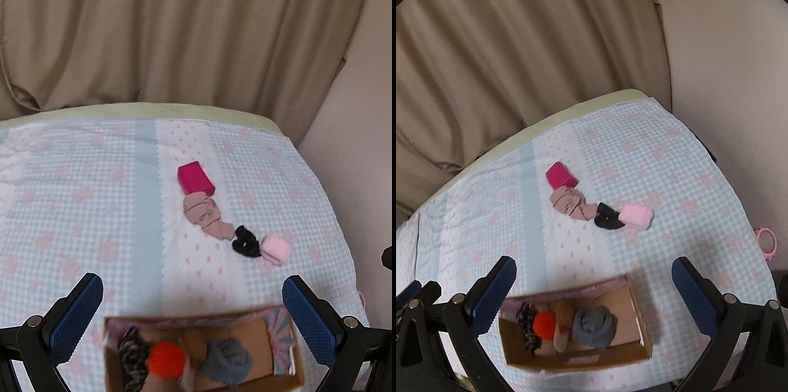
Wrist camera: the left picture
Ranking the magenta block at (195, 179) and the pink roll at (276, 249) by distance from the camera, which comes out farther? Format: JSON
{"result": "magenta block"}

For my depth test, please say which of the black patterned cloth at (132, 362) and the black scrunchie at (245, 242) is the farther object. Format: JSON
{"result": "black scrunchie"}

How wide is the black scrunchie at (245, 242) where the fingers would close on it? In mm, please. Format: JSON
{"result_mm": 54}

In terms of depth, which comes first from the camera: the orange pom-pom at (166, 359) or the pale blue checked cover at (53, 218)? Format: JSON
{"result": "orange pom-pom"}

